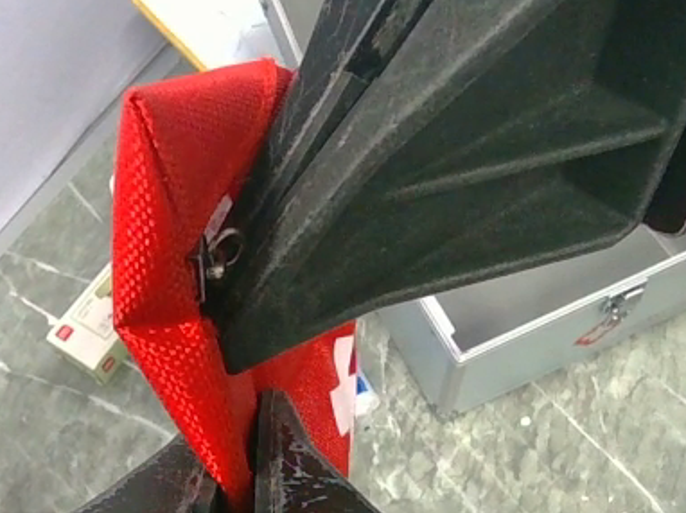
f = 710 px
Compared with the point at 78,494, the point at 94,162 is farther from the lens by 183 millimeters.
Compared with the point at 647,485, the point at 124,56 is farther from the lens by 234 millimeters.
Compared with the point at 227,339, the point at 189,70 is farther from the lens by 656 millimeters.
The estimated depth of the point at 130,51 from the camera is 751 millimeters.
